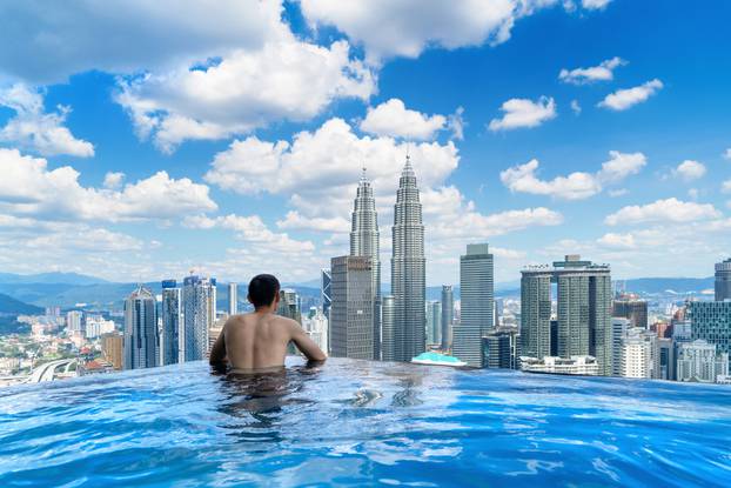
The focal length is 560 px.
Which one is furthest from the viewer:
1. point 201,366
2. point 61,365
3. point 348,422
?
point 61,365

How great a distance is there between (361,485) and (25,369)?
80.9 metres

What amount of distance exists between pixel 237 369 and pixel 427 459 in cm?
380

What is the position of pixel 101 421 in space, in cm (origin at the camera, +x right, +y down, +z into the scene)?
(-253, 170, 536)

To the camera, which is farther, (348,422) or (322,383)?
(322,383)

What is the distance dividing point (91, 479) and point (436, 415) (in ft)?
9.78

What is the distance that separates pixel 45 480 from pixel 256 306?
3.45m

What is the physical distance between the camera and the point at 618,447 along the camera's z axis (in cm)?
423

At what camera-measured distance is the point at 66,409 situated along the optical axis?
594 cm

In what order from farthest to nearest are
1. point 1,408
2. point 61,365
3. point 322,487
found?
point 61,365 > point 1,408 > point 322,487

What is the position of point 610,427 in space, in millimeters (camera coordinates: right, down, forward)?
(2162, 1617, 4930)

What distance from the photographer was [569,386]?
7371 millimetres

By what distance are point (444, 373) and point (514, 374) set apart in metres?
1.06

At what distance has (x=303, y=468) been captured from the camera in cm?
365

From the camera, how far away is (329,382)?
6.94 metres

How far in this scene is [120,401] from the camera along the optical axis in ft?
20.9

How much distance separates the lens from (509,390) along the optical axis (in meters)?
6.93

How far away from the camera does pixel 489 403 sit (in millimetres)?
6016

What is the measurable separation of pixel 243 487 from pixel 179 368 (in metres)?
5.90

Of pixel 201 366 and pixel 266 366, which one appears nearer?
pixel 266 366

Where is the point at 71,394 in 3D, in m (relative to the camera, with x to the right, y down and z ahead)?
(-3.65, 1.86, 6.92)

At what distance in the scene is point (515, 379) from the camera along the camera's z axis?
7.97 metres
